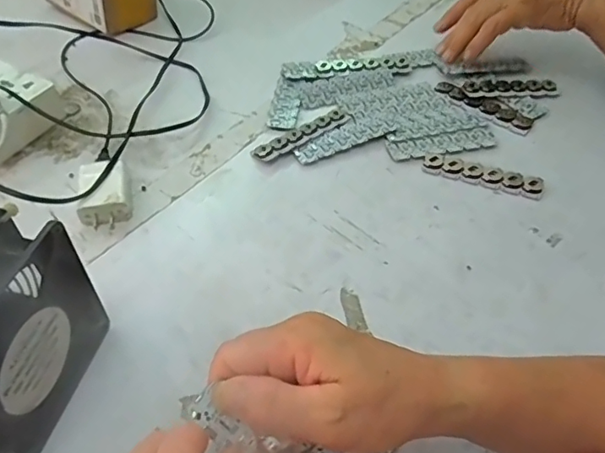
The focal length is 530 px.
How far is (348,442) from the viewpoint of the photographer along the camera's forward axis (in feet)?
0.79

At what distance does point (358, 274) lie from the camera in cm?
41.4

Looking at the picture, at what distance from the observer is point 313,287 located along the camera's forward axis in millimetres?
408

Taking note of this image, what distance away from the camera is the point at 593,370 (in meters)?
0.29

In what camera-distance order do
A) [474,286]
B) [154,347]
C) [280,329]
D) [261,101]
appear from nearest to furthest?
[280,329], [154,347], [474,286], [261,101]

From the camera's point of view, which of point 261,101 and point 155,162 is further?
point 261,101

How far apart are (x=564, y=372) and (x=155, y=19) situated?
601 millimetres

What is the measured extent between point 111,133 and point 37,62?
0.19m

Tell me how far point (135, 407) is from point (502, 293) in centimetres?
28.1

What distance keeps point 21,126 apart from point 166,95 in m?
0.14

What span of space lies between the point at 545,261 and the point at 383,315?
148 millimetres

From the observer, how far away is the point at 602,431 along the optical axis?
27.2 centimetres

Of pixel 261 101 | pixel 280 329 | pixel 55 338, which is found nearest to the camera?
pixel 280 329

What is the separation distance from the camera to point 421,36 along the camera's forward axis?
2.070 ft

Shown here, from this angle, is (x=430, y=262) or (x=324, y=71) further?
(x=324, y=71)

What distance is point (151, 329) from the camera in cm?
38.0

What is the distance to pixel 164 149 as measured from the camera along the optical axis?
0.51m

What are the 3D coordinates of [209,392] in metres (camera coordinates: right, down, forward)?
(-0.045, 0.080, 0.254)

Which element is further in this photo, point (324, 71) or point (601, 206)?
point (324, 71)

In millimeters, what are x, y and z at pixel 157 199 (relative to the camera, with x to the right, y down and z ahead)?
(-128, -24, 465)

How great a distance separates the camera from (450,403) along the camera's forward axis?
0.839ft

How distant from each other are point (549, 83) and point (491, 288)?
28.1cm

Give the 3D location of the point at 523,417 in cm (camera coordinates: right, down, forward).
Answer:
(11.3, 9.8, 26.9)
